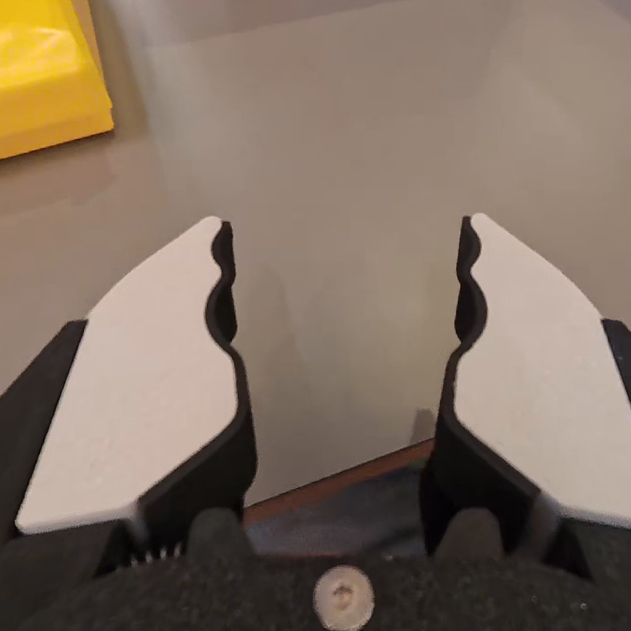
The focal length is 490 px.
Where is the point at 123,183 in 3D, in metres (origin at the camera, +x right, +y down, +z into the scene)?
(-0.094, -0.068, 0.244)

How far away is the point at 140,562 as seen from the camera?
71 mm

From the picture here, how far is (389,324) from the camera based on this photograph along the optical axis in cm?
20.0

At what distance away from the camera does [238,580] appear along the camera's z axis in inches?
2.17

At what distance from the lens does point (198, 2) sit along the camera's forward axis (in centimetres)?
31.7

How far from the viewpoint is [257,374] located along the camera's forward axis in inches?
7.65

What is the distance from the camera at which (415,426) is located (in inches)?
7.12

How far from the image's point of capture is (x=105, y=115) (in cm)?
24.5

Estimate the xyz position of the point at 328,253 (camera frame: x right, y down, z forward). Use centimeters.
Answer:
(0.6, -2.9, 21.7)

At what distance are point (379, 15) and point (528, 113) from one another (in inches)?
4.95

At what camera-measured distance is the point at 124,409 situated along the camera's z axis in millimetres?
78

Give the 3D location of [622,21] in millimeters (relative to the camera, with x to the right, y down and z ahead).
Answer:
(198, -192, 283)

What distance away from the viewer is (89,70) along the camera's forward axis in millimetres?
210
